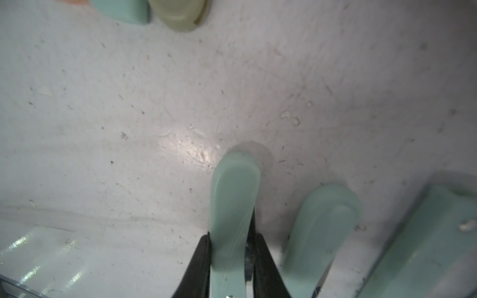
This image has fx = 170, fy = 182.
How should the TCP move vertically in its camera image, up or down, to point straight at the mint-green plastic folding fruit knife at (233, 201)?
Head up to aim at the mint-green plastic folding fruit knife at (233, 201).

